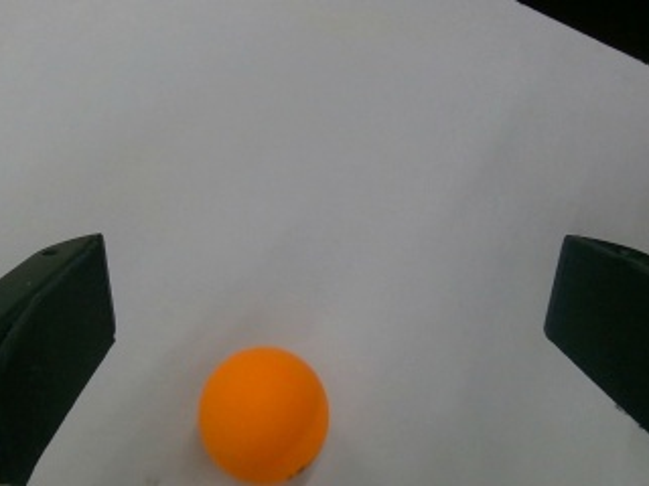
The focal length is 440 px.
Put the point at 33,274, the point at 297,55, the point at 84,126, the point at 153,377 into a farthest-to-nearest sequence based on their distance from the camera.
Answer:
1. the point at 297,55
2. the point at 84,126
3. the point at 153,377
4. the point at 33,274

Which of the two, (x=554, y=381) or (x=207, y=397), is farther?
(x=554, y=381)

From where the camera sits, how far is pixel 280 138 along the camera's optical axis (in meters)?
0.224

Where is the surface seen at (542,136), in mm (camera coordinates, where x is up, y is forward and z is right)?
(63, 271, 127)

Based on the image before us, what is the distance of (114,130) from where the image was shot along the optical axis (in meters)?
0.202

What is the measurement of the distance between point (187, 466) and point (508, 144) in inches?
9.10

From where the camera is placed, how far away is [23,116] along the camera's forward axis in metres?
0.194

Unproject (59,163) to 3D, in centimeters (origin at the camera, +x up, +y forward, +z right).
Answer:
(3.6, 18.6, -11.9)

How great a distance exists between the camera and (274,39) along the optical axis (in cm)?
26.2

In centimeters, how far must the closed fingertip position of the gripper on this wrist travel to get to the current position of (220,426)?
5.9

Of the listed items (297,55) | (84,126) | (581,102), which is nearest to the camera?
(84,126)

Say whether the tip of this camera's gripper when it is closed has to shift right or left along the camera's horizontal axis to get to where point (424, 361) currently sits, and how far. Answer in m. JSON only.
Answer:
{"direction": "right", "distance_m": 0.041}

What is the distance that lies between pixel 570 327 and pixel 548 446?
0.343 ft

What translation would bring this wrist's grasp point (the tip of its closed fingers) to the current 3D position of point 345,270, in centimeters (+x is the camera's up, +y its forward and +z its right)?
(-1.0, 8.1, 1.0)

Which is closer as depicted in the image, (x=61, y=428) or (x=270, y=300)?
(x=61, y=428)

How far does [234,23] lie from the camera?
0.262m

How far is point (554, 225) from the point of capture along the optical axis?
0.776ft

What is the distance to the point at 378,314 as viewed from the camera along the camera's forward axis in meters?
0.186

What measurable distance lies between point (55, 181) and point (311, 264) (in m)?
0.117

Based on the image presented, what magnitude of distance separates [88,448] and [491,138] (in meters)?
0.247

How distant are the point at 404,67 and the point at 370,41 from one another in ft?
0.095

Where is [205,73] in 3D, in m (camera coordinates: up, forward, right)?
(0.093, 0.235, -0.065)

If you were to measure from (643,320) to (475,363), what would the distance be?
11.0 centimetres

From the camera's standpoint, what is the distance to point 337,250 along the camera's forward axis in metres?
0.198

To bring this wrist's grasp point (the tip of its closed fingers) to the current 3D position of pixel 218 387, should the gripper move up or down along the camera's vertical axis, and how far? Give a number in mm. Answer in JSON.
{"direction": "down", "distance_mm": 40}

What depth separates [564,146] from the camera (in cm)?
27.1

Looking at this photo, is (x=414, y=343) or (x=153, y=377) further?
(x=414, y=343)
